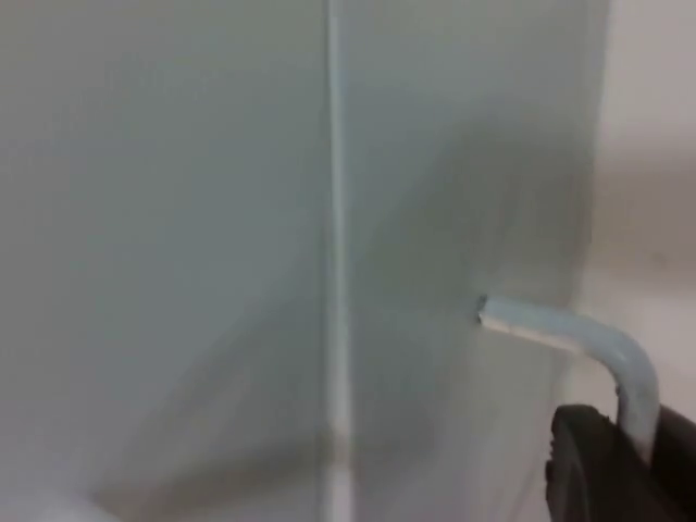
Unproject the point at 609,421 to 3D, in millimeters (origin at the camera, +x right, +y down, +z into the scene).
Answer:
(42, 24, 111)

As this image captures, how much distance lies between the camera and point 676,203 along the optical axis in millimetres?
139

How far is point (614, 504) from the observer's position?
0.09m

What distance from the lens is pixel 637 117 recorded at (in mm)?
139

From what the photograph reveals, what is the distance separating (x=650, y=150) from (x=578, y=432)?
0.214 ft

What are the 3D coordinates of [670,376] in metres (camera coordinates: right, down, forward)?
(0.070, 0.023, 0.149)

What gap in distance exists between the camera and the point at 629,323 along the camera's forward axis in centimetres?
15.0

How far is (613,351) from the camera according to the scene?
0.397 feet

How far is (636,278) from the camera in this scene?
147 mm

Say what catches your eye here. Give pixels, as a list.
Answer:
- handle (576, 340)

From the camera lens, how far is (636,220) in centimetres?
14.4

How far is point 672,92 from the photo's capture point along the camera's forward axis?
13.4 centimetres
